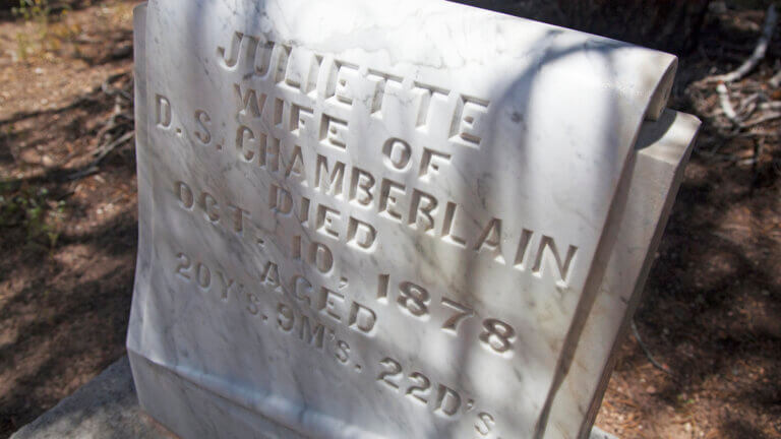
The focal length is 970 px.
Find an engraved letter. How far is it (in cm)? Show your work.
Pixel: (469, 121)
Edges: (465, 144), (473, 98)
Span in the image = √((473 − 465)² + (144 − 98)²) = 47 px
True span ≈ 4.8 cm
Depth = focal length × true span ÷ span in the image = 970 × 4.8 ÷ 47 = 99.1 cm
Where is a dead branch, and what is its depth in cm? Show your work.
Pixel: (757, 50)
Edges: (729, 81), (777, 13)
Span in the image = √((777 − 729)² + (81 − 13)²) = 83 px
True span ≈ 17.4 cm
Depth = focal length × true span ÷ span in the image = 970 × 17.4 ÷ 83 = 203.3 cm
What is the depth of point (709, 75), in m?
2.013
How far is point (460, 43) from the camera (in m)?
0.987
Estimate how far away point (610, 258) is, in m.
0.975
